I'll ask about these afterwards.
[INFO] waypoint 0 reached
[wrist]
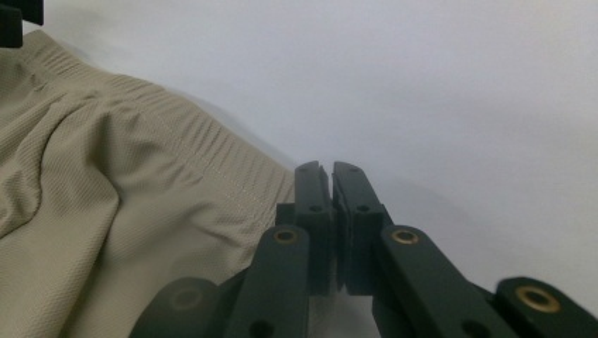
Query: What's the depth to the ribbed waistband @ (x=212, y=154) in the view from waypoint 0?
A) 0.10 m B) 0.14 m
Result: B)
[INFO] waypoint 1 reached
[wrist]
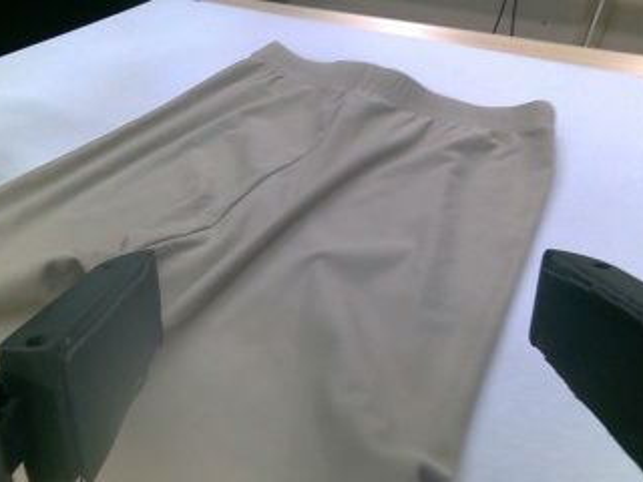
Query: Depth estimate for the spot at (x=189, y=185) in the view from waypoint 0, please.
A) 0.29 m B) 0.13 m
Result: B)
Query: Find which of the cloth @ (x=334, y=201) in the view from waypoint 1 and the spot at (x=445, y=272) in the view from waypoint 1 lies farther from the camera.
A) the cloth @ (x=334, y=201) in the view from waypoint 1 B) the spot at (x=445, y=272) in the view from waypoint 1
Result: A)
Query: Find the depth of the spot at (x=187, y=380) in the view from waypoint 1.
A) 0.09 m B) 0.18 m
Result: B)
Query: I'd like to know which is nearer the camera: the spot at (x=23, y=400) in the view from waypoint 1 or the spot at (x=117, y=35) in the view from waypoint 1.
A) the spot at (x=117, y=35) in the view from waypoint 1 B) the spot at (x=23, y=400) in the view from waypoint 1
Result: B)
